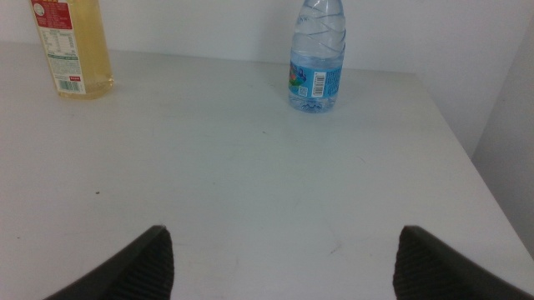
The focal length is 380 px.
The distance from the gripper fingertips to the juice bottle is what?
about 419 millimeters

